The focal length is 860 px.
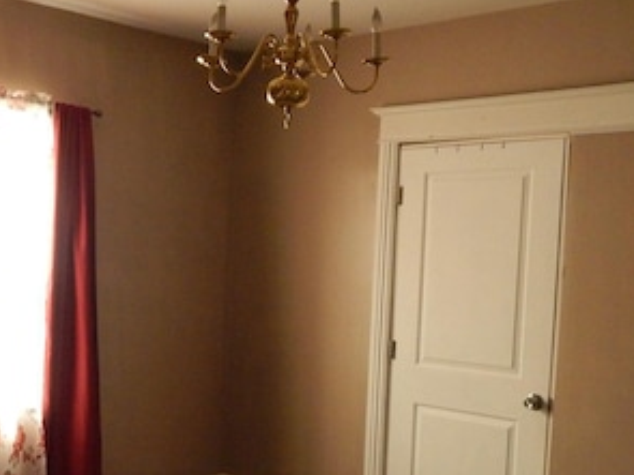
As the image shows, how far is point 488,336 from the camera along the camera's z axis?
3.88m

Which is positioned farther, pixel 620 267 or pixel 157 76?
pixel 157 76

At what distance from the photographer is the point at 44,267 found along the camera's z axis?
3955 millimetres

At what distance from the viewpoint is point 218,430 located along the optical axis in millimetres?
4903

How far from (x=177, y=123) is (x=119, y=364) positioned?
133cm

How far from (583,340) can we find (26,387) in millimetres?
2478

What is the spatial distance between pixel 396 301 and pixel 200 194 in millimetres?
1318

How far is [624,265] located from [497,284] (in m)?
0.56

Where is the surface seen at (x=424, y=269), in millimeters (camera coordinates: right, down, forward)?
(502, 160, 4119)

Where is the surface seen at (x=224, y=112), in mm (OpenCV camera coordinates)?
(-530, -695, 4944)

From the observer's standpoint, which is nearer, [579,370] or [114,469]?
[579,370]

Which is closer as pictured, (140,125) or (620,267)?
(620,267)

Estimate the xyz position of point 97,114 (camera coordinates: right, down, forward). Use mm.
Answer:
(-1080, -595, 4239)

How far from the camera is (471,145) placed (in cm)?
398

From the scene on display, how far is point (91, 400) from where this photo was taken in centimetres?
404

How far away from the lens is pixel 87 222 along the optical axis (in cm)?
408

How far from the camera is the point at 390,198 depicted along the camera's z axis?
13.8 feet

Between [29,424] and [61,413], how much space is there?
0.17 m

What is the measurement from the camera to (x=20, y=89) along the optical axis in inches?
155

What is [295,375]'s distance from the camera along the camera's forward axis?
182 inches

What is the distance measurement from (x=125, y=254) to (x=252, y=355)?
3.11 feet
